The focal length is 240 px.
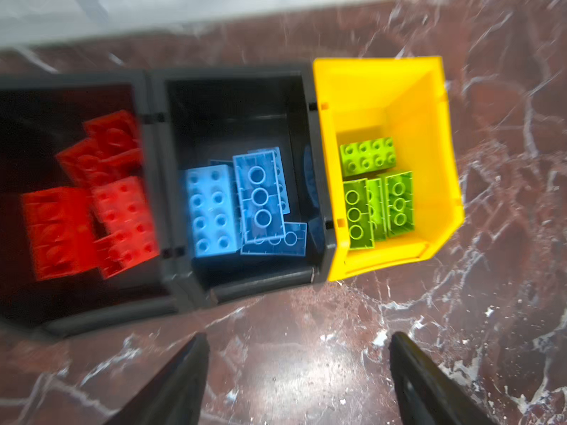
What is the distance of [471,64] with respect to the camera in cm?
29.9

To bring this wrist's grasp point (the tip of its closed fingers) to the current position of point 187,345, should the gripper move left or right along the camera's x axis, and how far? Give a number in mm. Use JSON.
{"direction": "left", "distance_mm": 41}

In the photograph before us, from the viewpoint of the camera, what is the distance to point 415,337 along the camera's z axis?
280mm

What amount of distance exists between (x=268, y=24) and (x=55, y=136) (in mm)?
232

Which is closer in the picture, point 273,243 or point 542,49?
point 273,243

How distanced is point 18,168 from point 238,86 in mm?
175

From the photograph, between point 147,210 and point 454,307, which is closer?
point 147,210

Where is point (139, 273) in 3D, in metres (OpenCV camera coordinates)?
(-0.139, 0.056, 0.243)

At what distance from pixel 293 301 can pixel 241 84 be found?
20.3 centimetres

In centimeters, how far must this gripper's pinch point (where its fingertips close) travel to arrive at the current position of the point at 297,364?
19.7

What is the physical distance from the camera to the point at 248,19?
0.264 metres

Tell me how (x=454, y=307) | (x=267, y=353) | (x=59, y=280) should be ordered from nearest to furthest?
(x=59, y=280), (x=267, y=353), (x=454, y=307)

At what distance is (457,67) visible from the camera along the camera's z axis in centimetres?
29.6

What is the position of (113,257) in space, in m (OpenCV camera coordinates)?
(-0.146, 0.037, 0.217)

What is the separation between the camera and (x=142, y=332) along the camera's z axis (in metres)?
0.244

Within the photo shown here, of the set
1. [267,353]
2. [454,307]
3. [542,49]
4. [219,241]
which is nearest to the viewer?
[219,241]

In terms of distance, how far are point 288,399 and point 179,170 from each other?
0.809ft

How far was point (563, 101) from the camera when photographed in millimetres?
318

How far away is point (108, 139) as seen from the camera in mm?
203

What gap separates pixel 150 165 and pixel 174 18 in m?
0.186

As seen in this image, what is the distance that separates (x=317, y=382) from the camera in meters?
0.264

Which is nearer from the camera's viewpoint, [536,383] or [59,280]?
[59,280]

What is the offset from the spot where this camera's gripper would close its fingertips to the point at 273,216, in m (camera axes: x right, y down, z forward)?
(-0.014, -0.047, 0.095)

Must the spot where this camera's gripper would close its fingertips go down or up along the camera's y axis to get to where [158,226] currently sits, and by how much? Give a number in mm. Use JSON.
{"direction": "up", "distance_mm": 41}

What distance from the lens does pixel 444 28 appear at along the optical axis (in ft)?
0.966

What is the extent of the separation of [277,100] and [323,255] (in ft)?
0.451

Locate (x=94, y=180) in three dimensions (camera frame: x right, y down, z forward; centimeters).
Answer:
(-16.3, -2.6, 21.9)
